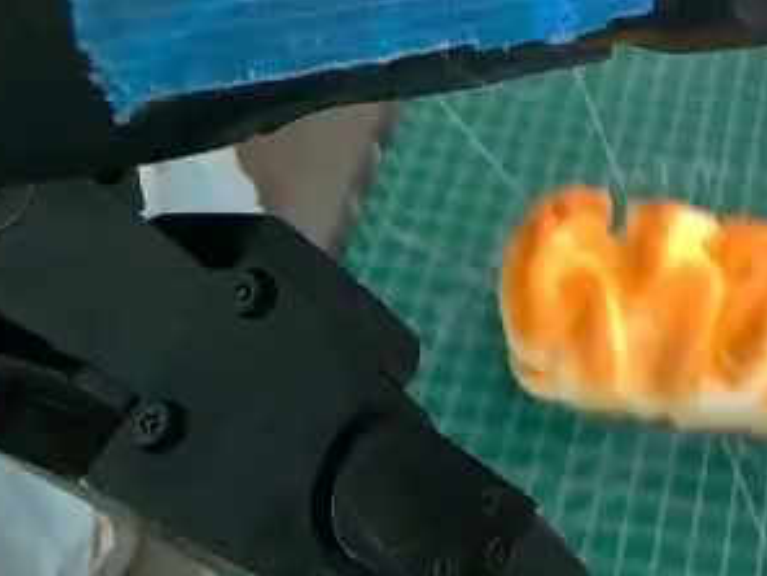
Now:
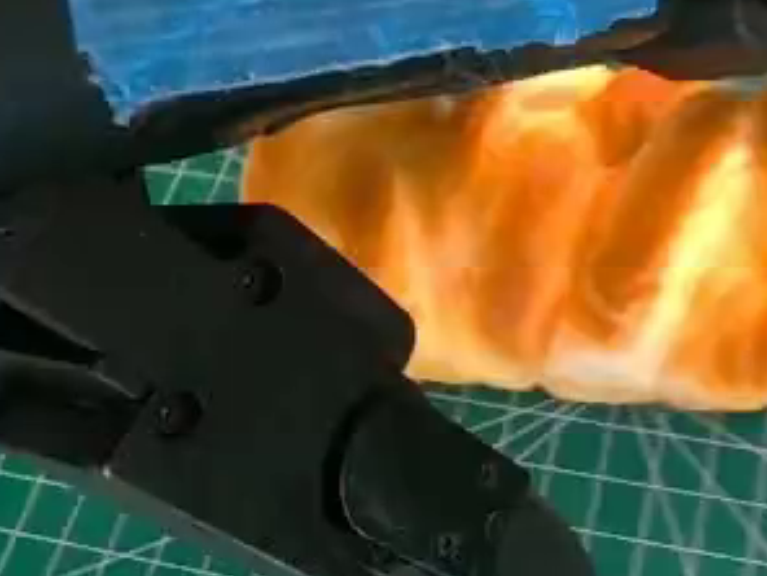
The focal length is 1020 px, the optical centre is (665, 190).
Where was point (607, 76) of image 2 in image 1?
[719, 225]
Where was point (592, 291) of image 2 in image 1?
[725, 356]
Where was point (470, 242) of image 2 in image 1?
[648, 324]
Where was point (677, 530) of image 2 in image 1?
[754, 515]
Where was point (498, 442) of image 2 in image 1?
[633, 459]
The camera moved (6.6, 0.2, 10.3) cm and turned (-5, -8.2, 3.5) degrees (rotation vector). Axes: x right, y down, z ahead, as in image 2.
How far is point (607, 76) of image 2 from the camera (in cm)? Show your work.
In image 1: (719, 225)
Lens distortion: small
Without the rotation = (719, 225) rotated by (5, 8.2, -3.5) degrees = (867, 128)
Shift in x = 867 − 607 = 260 px
Pixels from centre = 867 − 665 = 202 px
Depth = (focal length × move right − pixels from centre × move ahead) ÷ shift = (1020 × 6.6 − 202 × 10.3) ÷ 260 = (6732 − 2080.6) ÷ 260 = 4651.4 ÷ 260 = 17.9 cm
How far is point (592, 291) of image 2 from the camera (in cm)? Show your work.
In image 1: (725, 356)
Lens distortion: small
Without the rotation = (725, 356) rotated by (5, 8.2, -3.5) degrees = (880, 259)
Shift in x = 880 − 592 = 288 px
Pixels from centre = 880 − 665 = 215 px
Depth = (focal length × move right − pixels from centre × move ahead) ÷ shift = (1020 × 6.6 − 215 × 10.3) ÷ 288 = (6732 − 2214.5) ÷ 288 = 4517.5 ÷ 288 = 15.7 cm
